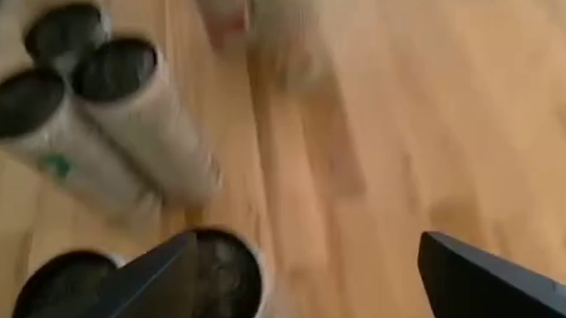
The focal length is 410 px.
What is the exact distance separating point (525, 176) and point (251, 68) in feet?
0.900

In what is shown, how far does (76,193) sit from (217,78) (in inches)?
7.89

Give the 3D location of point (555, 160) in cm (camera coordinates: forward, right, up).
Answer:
(34.6, 22.8, -0.2)

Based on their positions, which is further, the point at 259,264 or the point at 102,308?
the point at 259,264

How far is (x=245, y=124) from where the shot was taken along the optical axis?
0.402 metres

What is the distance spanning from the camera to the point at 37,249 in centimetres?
36.2

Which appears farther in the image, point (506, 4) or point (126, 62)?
point (506, 4)

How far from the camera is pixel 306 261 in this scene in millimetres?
329

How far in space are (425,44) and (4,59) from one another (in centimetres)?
48.5

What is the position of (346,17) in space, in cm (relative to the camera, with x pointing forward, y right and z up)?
(45.4, 6.8, 15.4)

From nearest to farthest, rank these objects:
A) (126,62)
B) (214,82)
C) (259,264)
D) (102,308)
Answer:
(102,308) < (259,264) < (126,62) < (214,82)

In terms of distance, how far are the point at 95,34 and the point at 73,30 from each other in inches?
0.65

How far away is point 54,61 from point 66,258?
0.433ft

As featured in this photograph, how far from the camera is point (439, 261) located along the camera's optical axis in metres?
0.095

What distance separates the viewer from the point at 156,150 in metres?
0.275

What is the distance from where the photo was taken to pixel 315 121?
39.3cm

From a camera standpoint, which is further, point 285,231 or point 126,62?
point 285,231

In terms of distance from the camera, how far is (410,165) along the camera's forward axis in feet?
1.180

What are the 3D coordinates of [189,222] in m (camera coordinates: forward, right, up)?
(0.358, -0.082, -0.056)

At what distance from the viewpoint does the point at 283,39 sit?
35.7cm

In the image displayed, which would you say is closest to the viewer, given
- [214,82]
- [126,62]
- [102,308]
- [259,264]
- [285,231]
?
[102,308]

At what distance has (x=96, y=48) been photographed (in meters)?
0.256

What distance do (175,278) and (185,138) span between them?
210 millimetres
